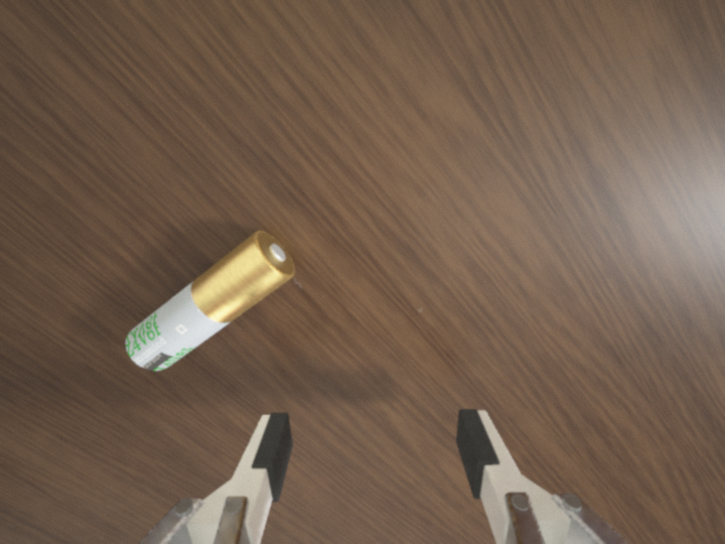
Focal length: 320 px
the battery at column 210, row 301 observed depth ... 11 centimeters
viewer distance to the spot at pixel column 695, row 352 ... 14 centimeters
the spot at pixel column 271, row 409 depth estimate ... 16 centimeters
the spot at pixel column 584, row 219 depth (from camera) ... 12 centimeters
